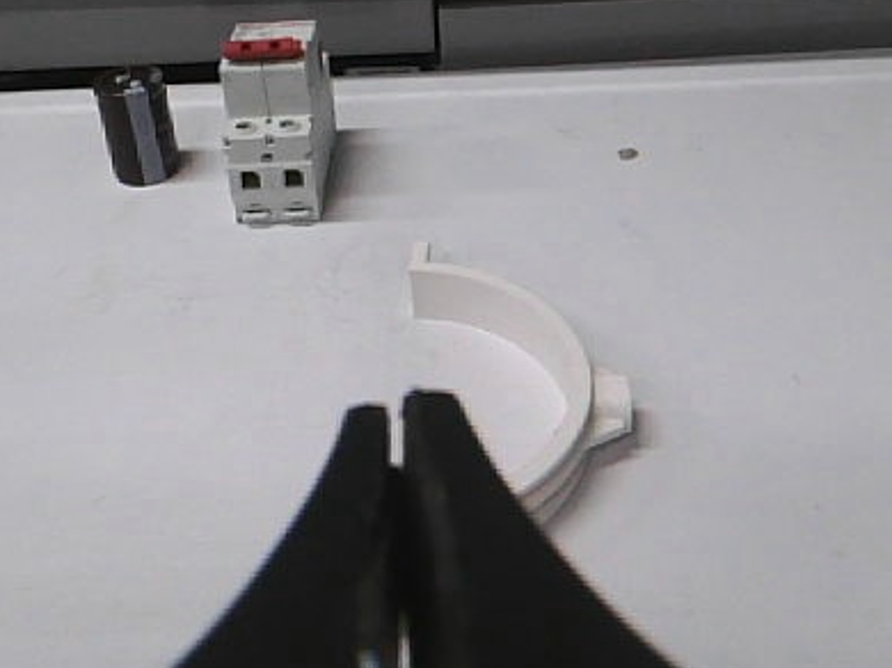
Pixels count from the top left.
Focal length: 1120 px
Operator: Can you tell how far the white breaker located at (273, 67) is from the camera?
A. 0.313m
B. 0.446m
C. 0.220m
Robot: B
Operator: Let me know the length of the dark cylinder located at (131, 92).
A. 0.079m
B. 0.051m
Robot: B
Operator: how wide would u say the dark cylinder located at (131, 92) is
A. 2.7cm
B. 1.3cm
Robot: A
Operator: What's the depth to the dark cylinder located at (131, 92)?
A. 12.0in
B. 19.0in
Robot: B
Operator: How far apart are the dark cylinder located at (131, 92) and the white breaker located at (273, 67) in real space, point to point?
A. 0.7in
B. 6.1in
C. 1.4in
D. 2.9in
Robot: D
